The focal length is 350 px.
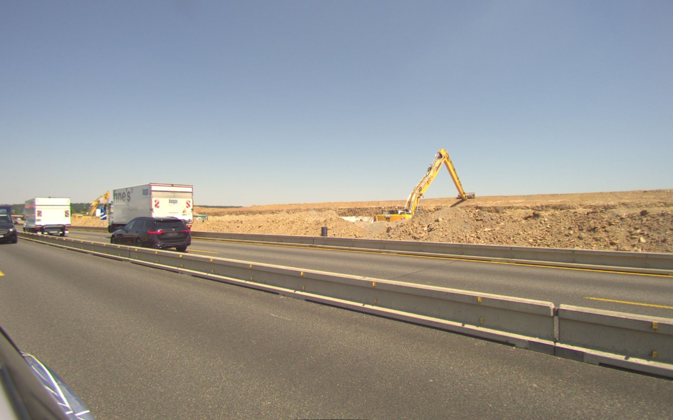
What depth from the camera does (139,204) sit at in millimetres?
20996

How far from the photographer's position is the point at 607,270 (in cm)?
880

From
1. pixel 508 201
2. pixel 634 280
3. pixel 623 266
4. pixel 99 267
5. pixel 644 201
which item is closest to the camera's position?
pixel 634 280

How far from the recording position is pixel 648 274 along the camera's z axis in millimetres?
8137

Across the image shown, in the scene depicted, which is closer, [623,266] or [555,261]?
[623,266]

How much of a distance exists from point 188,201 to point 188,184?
94 cm

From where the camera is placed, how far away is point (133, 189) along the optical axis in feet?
70.8

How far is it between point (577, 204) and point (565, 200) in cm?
143

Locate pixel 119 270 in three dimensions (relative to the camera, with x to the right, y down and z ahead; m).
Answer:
(-6.02, 1.69, 9.94)

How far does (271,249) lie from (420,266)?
26.4ft

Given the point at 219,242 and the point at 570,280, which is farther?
the point at 219,242

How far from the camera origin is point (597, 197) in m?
32.7

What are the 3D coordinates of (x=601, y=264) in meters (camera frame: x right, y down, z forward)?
(6.94, 1.39, 8.99)

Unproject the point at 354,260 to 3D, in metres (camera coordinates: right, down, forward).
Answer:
(0.73, 1.62, 11.20)

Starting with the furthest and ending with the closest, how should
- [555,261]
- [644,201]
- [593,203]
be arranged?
[593,203] → [644,201] → [555,261]

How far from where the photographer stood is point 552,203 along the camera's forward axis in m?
34.3

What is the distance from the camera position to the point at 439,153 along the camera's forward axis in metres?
35.3

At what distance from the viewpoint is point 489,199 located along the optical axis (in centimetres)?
3947

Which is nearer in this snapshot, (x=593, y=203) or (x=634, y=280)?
(x=634, y=280)

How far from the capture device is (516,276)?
26.8ft

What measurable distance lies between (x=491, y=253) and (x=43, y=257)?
16.3m

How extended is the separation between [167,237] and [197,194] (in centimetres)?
943

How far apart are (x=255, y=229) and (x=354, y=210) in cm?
2423
